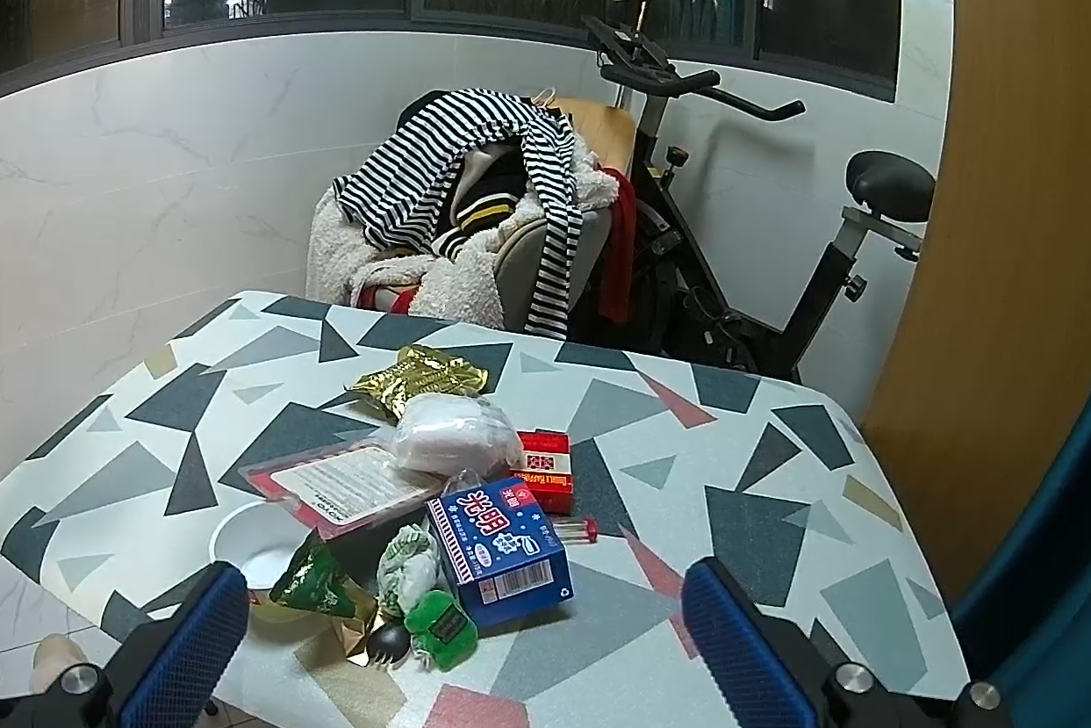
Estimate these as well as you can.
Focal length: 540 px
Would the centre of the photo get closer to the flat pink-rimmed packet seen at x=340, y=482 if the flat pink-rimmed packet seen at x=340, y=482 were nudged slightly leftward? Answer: no
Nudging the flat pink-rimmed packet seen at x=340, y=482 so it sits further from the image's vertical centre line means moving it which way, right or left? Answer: left
